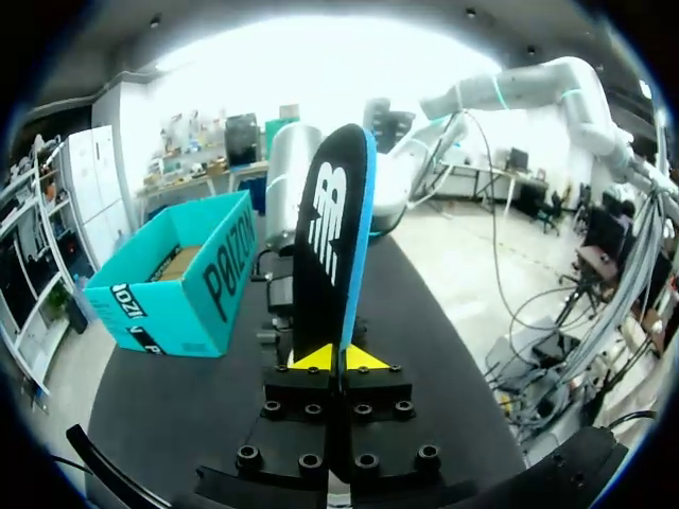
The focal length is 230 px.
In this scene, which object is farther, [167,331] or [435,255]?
[435,255]

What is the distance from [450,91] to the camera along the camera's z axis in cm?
37.5

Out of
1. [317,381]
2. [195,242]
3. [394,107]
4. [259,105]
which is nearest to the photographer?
[317,381]

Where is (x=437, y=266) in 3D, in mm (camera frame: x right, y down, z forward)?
(861, 61, 1860)

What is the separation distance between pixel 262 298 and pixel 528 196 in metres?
4.729

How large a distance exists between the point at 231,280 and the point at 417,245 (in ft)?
6.693

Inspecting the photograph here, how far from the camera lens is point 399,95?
2.368 metres

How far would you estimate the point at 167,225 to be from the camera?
51.5cm

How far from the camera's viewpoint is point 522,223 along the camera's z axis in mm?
2821

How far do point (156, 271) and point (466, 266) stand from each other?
2162mm

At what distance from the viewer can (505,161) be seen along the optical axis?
2977 mm

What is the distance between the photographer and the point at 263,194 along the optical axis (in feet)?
8.012

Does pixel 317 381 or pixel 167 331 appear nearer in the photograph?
pixel 317 381

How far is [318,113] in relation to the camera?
243.7 centimetres

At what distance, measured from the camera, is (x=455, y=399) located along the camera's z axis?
9.51 inches

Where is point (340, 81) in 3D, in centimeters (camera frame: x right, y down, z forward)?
(-0.7, -231.3, 222.1)

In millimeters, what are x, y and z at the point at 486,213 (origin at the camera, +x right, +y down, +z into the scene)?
(2395, -759, 3065)

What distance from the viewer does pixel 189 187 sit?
2514mm

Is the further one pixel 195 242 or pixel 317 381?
pixel 195 242

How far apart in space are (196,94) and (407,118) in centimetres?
286.3

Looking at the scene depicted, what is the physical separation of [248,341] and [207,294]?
110 mm

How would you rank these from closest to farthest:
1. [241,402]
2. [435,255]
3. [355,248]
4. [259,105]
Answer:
[355,248]
[241,402]
[435,255]
[259,105]

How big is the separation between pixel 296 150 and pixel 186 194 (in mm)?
3224
